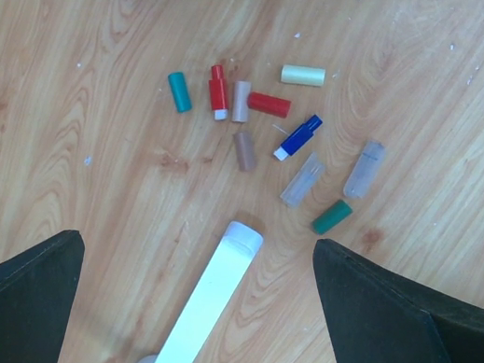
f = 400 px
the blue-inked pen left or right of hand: right
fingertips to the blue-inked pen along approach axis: 141 mm
